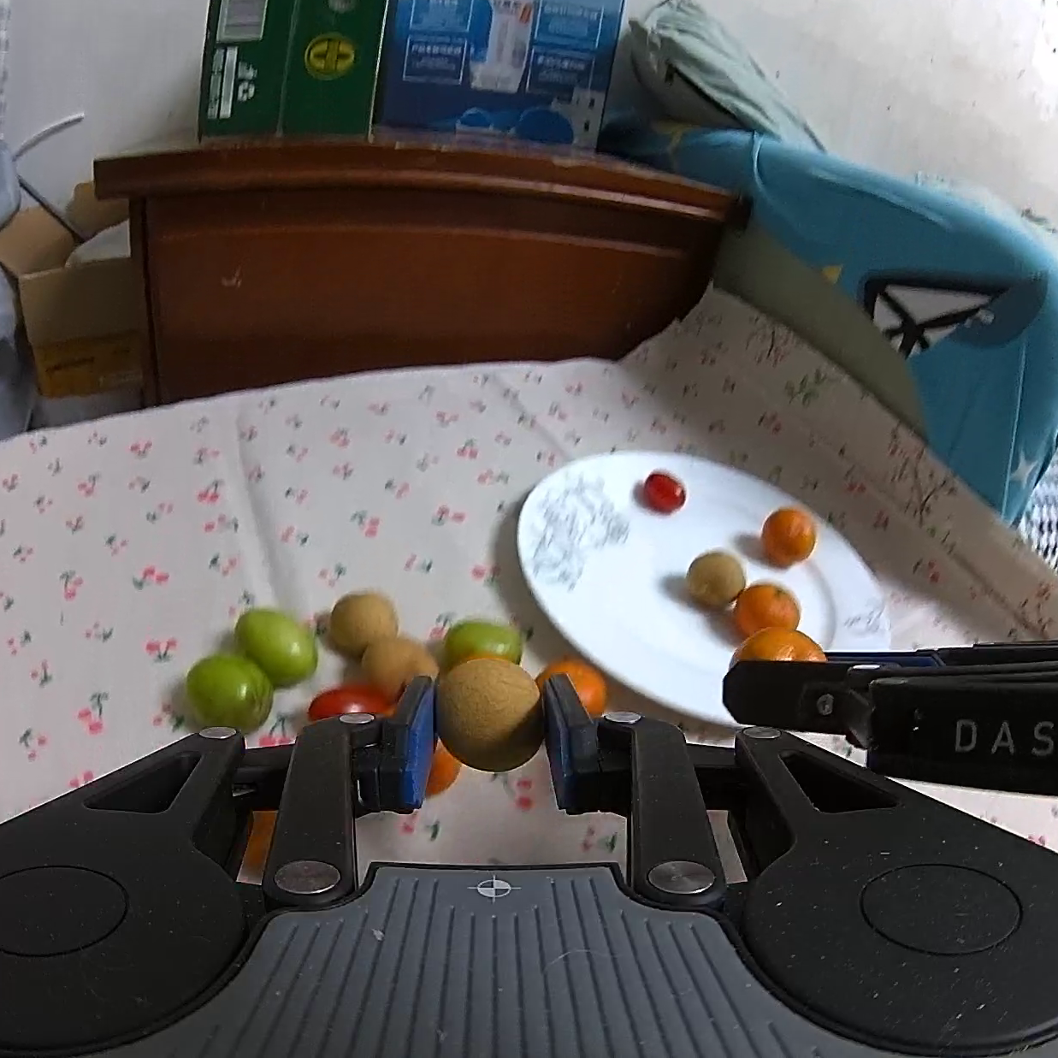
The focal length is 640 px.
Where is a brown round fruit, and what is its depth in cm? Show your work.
Pixel: (487, 700)
Edges: (489, 658), (489, 771)
Size in pixels = 771 − 658 = 113 px
Actual size ≈ 2.6 cm
Depth = focal length × actual size ÷ size in pixels = 640 × 2.6 ÷ 113 = 14.7 cm
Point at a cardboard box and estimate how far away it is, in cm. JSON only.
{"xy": [297, 17], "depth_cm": 28.0}
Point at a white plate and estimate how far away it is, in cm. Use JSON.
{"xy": [605, 565], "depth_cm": 31.4}
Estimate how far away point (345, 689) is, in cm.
22.0
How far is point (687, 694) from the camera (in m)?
0.24
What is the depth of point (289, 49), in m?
0.29
